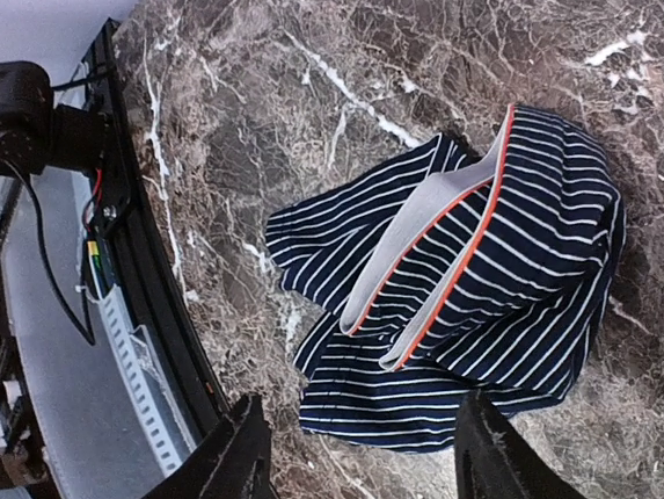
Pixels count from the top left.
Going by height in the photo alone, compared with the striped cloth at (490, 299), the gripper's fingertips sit lower.
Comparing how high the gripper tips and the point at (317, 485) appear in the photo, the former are higher.
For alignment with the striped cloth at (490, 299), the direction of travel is right.
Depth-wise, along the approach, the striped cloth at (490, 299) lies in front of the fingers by 4 cm.
